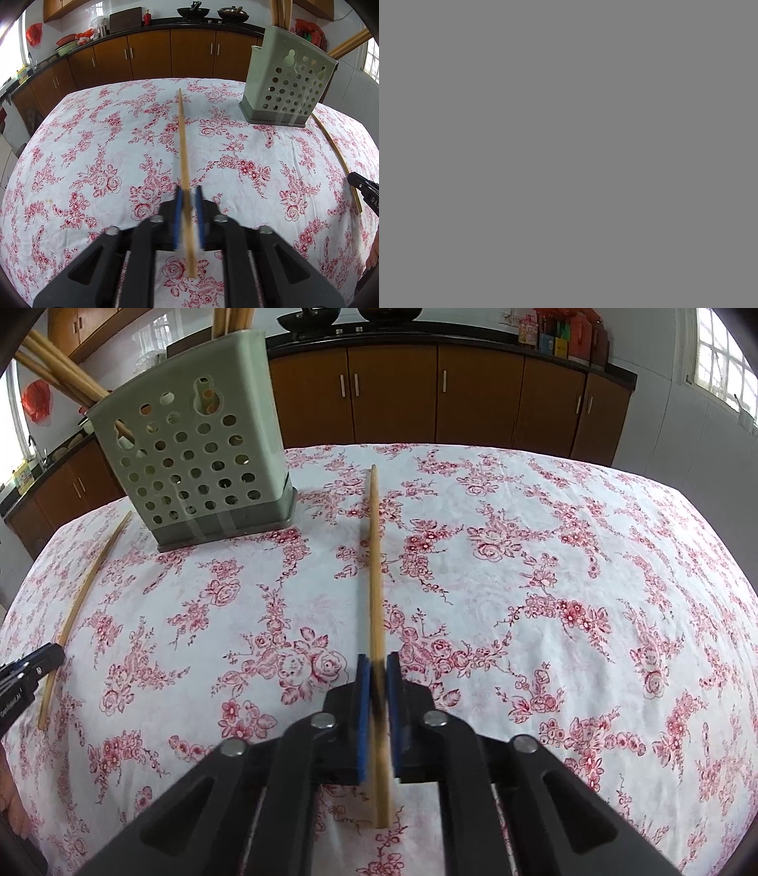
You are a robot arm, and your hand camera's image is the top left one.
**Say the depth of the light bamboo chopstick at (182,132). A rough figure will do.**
Approximately 18 cm.

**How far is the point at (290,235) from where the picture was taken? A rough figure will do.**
I'd say 10 cm.

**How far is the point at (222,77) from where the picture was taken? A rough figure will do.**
The point at (222,77) sits about 122 cm away.

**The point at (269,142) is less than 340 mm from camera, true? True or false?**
True

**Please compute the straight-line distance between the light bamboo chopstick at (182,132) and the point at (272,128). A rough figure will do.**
Roughly 14 cm in a straight line.

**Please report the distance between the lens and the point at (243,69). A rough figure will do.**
I'd estimate 113 cm.

